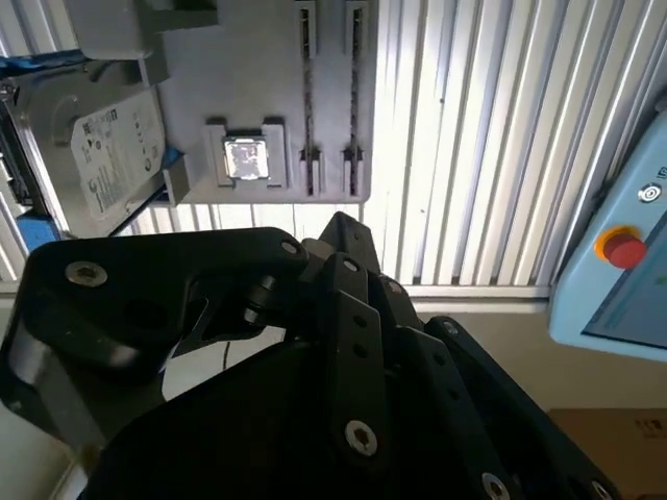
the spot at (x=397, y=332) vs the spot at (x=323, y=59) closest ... the spot at (x=397, y=332)
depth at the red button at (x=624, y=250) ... 13.4 inches
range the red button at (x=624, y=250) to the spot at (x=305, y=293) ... 13.4 inches
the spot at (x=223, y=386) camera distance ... 2.7 inches
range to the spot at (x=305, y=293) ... 4.4 inches
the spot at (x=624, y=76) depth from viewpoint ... 12.6 inches
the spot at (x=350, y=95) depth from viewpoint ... 12.6 inches
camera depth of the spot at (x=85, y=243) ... 3.1 inches
